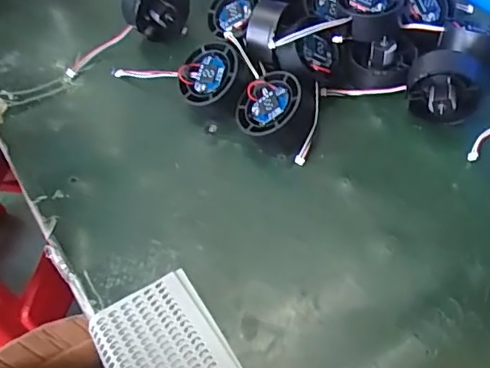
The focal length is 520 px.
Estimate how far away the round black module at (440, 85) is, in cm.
38.8
